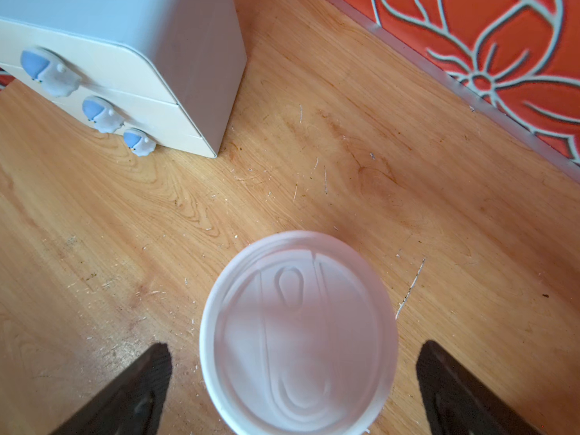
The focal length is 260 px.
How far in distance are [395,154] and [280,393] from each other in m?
0.28

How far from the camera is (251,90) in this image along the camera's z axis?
339 mm

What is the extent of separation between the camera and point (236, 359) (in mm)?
110

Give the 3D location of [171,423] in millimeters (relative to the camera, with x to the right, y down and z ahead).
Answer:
(-118, 191, 271)

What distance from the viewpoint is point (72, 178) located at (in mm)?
324

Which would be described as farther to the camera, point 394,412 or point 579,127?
point 579,127

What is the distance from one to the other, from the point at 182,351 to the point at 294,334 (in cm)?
22.3

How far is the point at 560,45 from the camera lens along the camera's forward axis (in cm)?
25.3

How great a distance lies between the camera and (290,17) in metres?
0.36

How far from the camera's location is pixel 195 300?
0.29 metres

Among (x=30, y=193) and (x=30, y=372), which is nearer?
(x=30, y=372)

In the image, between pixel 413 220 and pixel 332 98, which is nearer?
pixel 413 220

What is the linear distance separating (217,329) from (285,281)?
0.03 m

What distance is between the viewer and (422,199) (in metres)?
0.30

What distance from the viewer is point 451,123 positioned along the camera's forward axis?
1.053ft

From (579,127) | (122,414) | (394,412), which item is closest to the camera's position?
(122,414)

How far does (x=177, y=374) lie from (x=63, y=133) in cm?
31.1

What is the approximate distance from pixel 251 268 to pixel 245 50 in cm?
33.5

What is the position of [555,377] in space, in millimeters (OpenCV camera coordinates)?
(268, 150, 265)

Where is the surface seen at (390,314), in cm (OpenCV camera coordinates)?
(4.5, 4.0, 11.8)

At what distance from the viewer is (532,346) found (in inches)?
10.68

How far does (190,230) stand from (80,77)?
16.2cm

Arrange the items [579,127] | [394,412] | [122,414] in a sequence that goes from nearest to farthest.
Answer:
[122,414] → [394,412] → [579,127]
